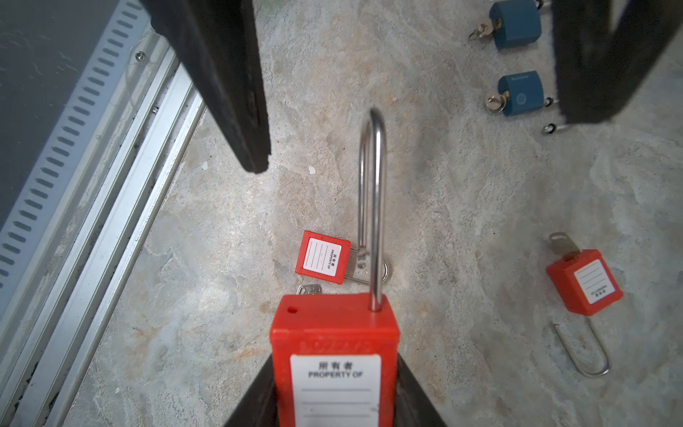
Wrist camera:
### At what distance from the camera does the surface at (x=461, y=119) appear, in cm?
25.6

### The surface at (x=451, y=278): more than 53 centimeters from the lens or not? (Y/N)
N

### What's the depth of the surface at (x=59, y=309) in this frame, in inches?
9.3

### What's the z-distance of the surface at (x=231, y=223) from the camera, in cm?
24.5

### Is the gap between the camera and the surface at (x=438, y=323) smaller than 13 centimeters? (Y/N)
N

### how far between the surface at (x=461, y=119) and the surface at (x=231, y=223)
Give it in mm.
263

